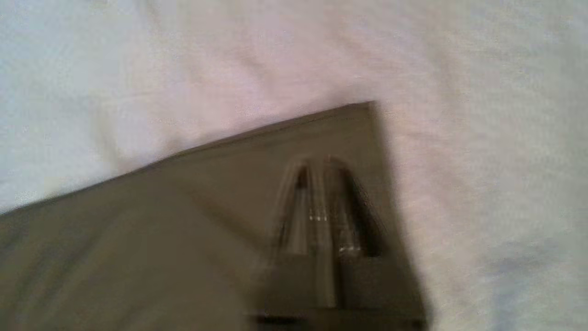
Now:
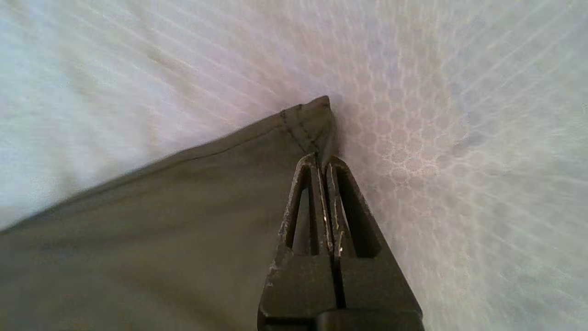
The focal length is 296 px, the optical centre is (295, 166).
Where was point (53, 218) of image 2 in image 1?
[164, 168]
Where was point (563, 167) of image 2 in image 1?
[546, 163]
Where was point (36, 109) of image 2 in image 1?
[157, 90]
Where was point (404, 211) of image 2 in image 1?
[422, 186]
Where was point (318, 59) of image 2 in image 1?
[368, 69]
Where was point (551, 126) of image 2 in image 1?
[539, 132]
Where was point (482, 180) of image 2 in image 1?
[483, 168]
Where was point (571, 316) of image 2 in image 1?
[541, 275]
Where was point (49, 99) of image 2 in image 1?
[168, 83]
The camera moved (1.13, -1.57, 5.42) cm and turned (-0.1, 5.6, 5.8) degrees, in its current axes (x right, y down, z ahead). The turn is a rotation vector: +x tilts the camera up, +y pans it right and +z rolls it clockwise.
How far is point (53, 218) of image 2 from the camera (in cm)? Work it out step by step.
Match in image 1: (164, 168)
Lens distortion: small
With the camera's turn undone = (164, 168) rotated by (0.1, -5.6, -5.8) degrees = (129, 183)
Parallax in x = 129 - 53 = 76 px
Pixels from centre = 129 - 295 = -166 px
Depth = (focal length * move right - pixels from centre * move ahead) / parallax = (296 * 1.13 - (-166) * 5.42) / 76 = (334.48 - (-899.72)) / 76 = 1234.2 / 76 = 16.2 cm
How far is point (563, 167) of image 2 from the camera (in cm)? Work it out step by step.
Match in image 1: (546, 163)
Lens distortion: small
With the camera's turn undone = (546, 163) rotated by (0.1, -5.6, -5.8) degrees = (499, 141)
Parallax in x = 499 - 563 = -64 px
Pixels from centre = 499 - 295 = 204 px
Depth = (focal length * move right - pixels from centre * move ahead) / parallax = (296 * 1.13 - 204 * 5.42) / (-64) = (334.48 - 1105.68) / (-64) = -771.2 / (-64) = 12.1 cm
